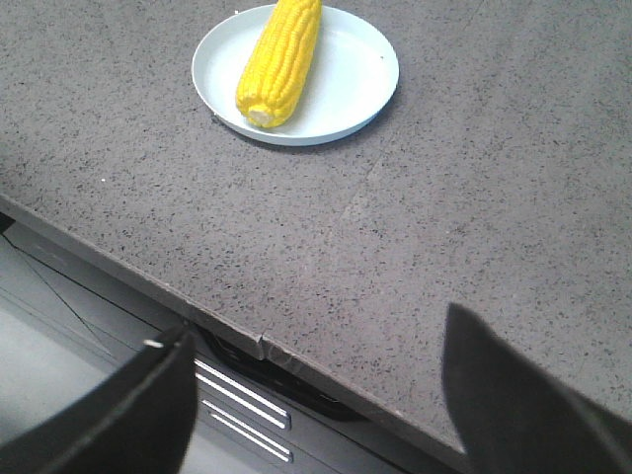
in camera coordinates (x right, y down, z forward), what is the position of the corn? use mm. [-28, -135, 396]
